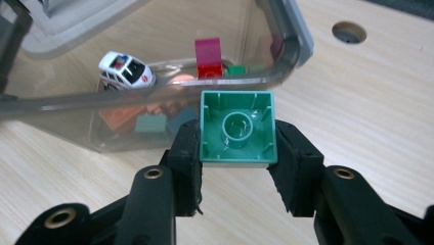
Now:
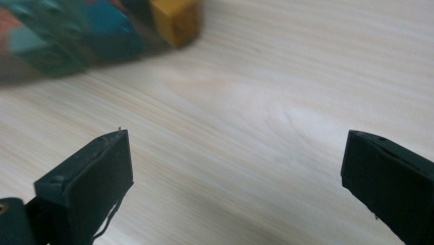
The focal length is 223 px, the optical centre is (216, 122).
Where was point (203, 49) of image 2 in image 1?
hidden
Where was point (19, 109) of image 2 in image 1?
[122, 169]
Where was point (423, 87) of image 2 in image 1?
[400, 192]
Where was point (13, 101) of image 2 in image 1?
[117, 162]
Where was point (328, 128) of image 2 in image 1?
hidden
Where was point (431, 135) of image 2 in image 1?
hidden
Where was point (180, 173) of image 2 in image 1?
[232, 233]
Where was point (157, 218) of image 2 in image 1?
out of view
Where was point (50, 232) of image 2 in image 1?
on the gripper
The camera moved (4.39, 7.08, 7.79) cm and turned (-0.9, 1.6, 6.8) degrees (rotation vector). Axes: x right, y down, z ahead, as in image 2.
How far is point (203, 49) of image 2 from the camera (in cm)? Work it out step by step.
Match in image 1: hidden, so can't triangulate
Depth by eye ≈ 18.3 cm
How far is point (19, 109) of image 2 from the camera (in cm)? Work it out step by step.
Match in image 1: (122, 169)
Lens distortion: small
With the camera's turn undone = (122, 169) rotated by (0.9, -1.6, -6.8) degrees = (121, 177)
Shift in x = 121 − 19 = 102 px
Pixels from centre = 121 − 216 = -95 px
Depth = (focal length × move right − pixels from centre × move ahead) / shift = (223 × 4.39 − (-95) × 7.79) / 102 = (978.97 − (-740.05)) / 102 = 1719.02 / 102 = 16.9 cm
